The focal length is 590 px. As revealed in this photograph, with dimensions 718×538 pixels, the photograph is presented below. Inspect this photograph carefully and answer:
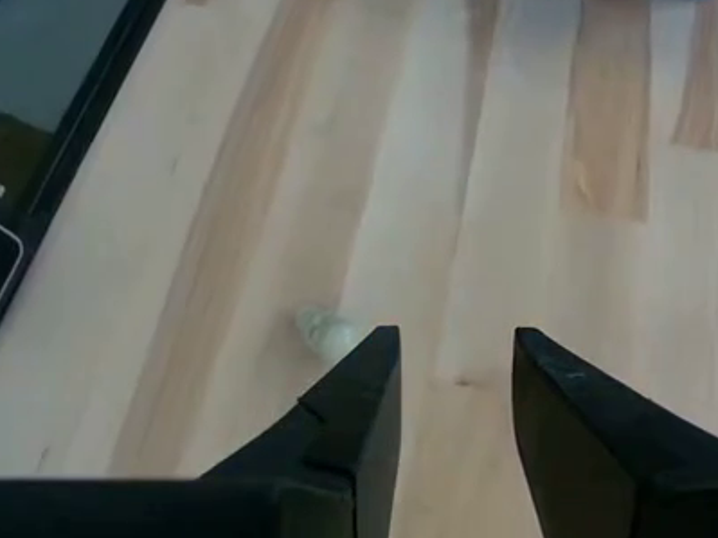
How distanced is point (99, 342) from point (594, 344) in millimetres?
210

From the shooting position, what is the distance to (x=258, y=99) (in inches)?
12.12

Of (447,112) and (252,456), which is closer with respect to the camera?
(252,456)

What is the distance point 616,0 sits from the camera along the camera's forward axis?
324mm

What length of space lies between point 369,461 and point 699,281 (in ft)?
0.79

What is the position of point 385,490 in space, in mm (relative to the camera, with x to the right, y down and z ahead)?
(4, 31, 84)

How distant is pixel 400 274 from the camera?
0.863ft

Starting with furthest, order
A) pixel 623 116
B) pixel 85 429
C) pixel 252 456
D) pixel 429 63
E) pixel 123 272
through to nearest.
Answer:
pixel 429 63
pixel 623 116
pixel 123 272
pixel 85 429
pixel 252 456

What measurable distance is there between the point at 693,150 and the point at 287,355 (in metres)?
0.22

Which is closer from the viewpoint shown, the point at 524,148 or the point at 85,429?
the point at 85,429

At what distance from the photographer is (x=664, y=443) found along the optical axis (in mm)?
63

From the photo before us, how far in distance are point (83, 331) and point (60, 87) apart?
5.44 inches

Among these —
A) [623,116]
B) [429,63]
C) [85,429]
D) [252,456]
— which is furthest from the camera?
[429,63]

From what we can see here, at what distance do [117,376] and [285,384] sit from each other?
69 mm

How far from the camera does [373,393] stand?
3.10 inches

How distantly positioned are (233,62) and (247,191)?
0.270 ft

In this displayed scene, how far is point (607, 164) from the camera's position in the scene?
0.28 metres

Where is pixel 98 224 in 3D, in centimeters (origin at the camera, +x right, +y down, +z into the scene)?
(-12.0, -2.1, 28.2)

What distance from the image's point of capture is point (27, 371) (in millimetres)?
255

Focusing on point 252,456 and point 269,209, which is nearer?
point 252,456

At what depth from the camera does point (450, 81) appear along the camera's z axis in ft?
1.00

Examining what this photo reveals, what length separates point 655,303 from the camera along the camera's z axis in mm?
250

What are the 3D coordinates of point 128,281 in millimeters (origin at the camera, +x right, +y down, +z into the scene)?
(-101, 5, 270)
